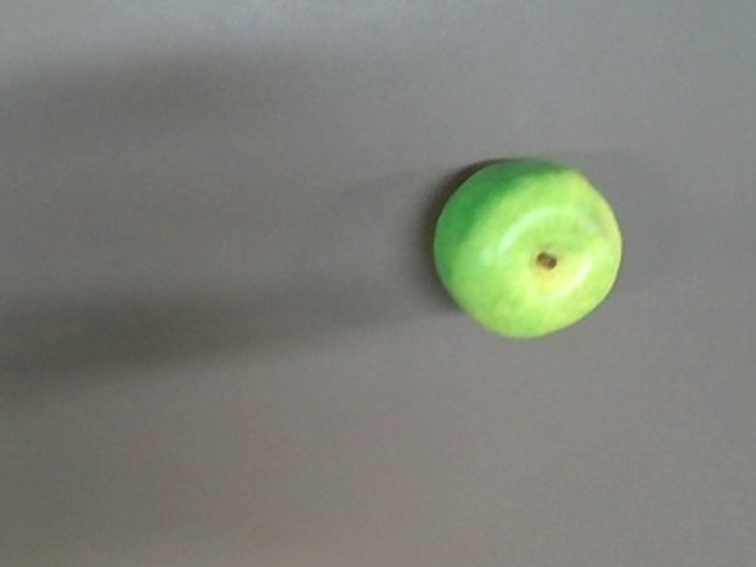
How wide should I open the fingers to get around the small round bright green apple?
81 millimeters.
Estimate how far from the lens the small round bright green apple is.
344 millimeters.
